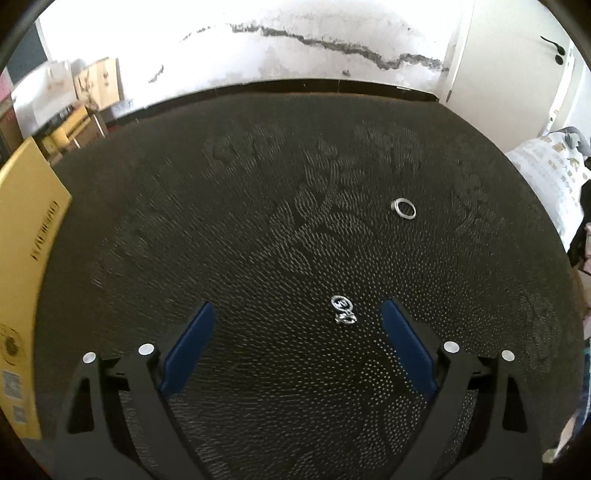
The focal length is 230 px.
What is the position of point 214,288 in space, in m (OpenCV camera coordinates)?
(-0.052, 0.031, 0.133)

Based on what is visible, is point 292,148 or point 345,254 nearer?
point 345,254

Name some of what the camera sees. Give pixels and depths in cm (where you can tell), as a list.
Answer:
- yellow box (29, 259)
- dark flower-patterned cloth (258, 222): 16.1 cm
- thin silver ring (404, 208)

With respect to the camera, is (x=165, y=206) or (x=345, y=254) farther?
(x=165, y=206)

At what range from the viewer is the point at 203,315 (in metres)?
0.097

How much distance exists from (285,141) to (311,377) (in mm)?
204

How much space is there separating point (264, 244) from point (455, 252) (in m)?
0.149

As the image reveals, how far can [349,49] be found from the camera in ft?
3.358

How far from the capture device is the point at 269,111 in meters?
0.251

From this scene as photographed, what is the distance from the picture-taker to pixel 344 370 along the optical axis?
0.109 m

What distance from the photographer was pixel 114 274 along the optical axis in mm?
134

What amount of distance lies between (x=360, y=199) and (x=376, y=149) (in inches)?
3.11

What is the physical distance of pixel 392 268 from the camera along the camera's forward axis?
0.467 ft

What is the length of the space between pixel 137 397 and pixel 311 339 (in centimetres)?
9.5

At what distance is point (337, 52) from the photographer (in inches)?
41.09

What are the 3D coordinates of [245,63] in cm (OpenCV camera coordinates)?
(-31.0, -106.9, 104.6)

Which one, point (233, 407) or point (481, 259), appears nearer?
point (233, 407)

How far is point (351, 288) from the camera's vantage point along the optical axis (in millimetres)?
135
